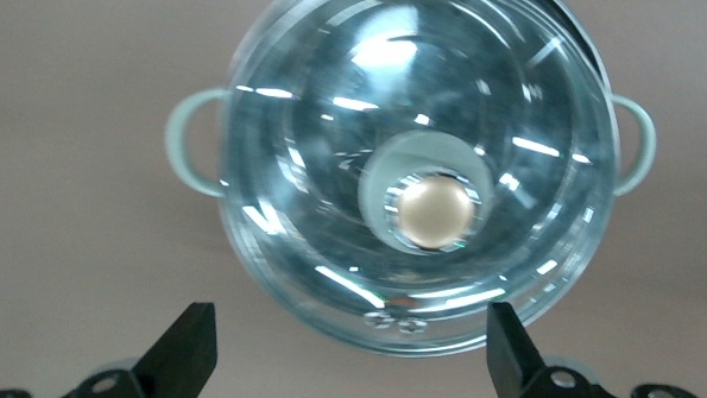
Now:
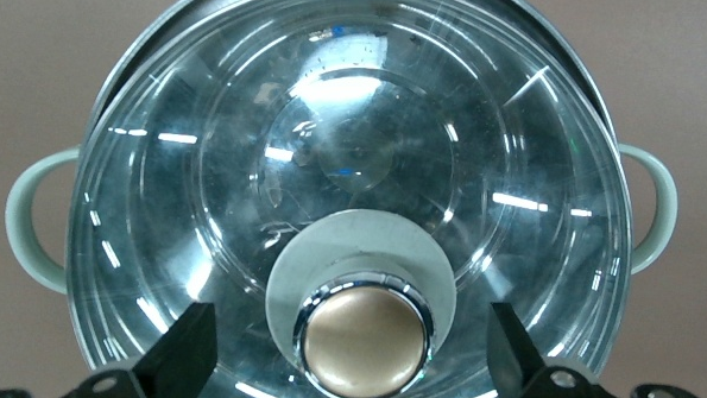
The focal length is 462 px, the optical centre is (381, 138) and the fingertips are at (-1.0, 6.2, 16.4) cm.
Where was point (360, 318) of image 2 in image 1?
[433, 196]
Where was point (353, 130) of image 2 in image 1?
[407, 83]
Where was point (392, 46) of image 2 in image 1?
[440, 18]
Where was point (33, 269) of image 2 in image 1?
[191, 179]
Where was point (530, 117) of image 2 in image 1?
[546, 76]
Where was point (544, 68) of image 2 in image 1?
[558, 37]
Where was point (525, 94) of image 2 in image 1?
[544, 59]
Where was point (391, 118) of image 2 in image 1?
[437, 74]
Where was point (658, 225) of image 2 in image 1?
[640, 157]
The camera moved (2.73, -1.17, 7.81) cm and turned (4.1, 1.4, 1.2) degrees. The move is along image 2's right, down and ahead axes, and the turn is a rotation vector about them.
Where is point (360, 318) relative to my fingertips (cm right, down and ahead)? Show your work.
Same point in image 1: (433, 196)
Lens distortion: small
Corrected for the turn = (433, 196) rotated by (-4.1, -1.4, -1.2) degrees = (424, 229)
Shift in y = 229 - 318 = -89 px
Pixels from centre = 229 - 138 = 91 px
Depth = (focal length * move down - pixels from centre * move ahead) / shift = (462 * (-1.17) - 91 * 7.81) / (-89) = (-540.54 - 710.71) / (-89) = -1251.25 / (-89) = 14.1 cm
Right of the camera = (x - centre x) * depth / focal length = (360 - 381) * 14.1 / 462 = -0.6 cm
Down from the camera = (y - centre y) * depth / focal length = (318 - 138) * 14.1 / 462 = 5.5 cm
Offset = (right, down, depth) - fingertips = (-0.6, 5.5, 14.1) - (-1.0, 6.2, 16.4) = (0.4, -0.7, -2.3) cm
Between the fingers? yes
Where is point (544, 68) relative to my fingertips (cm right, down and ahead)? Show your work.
Same point in image 1: (558, 37)
Lens distortion: small
Corrected for the turn = (558, 37) rotated by (-4.1, -1.4, -1.2) degrees = (541, 68)
Shift in x = 541 - 544 = -3 px, too small to triangulate
Depth ≈ 18.4 cm
Right of the camera = (x - centre x) * depth / focal length = (544 - 381) * 18.4 / 462 = 6.5 cm
Down from the camera = (y - centre y) * depth / focal length = (68 - 138) * 18.4 / 462 = -2.8 cm
Offset = (right, down, depth) - fingertips = (6.5, -2.8, 18.4) - (-1.0, 6.2, 16.4) = (7.5, -9.0, 2.0) cm
Between the fingers? no
